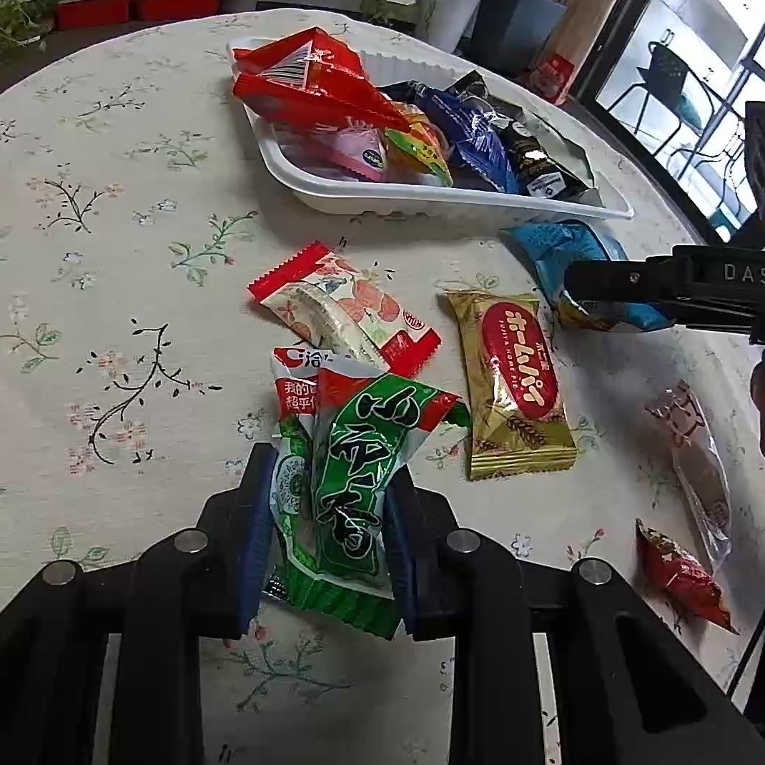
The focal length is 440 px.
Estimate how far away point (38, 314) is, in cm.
14.9
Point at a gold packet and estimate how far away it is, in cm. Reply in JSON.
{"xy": [519, 430], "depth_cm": 15.7}
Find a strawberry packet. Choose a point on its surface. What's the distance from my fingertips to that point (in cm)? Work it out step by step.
Where the fingertips would meet: at (324, 461), depth ≈ 13.1 cm
Strawberry packet: at (317, 292), depth ≈ 16.7 cm
Ahead = object depth − fingertip depth = 16.7 − 13.1 = 3.6 cm
Right of the fingertips ≈ -0.3 cm
Down from the fingertips ≈ -5.5 cm
Straight-line distance = √(ahead² + right² + down²) = √(3.6² + (-0.3)² + (-5.5)²) = 6.6 cm
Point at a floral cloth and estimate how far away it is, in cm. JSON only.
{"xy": [51, 366], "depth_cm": 14.0}
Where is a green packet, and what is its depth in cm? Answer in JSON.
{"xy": [352, 424], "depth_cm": 11.7}
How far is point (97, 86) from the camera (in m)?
0.249
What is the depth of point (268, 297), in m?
0.171
